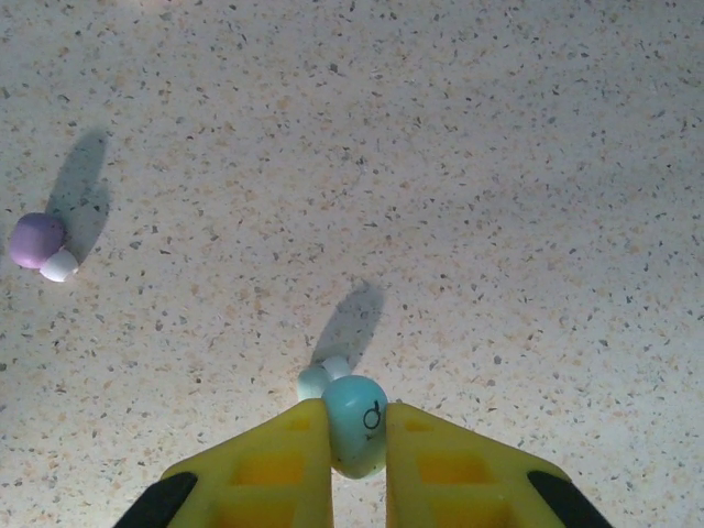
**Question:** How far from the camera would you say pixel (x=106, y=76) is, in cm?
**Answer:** 17.4cm

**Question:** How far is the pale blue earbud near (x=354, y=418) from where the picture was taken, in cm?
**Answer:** 8.6cm

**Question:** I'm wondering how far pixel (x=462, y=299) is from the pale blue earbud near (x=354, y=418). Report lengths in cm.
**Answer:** 11.2cm

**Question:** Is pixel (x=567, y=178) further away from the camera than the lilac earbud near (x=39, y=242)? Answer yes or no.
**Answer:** yes

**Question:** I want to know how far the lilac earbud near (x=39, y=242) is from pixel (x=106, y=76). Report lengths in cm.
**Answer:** 7.2cm

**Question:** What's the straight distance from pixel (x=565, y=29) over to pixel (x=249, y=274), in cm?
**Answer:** 17.8cm

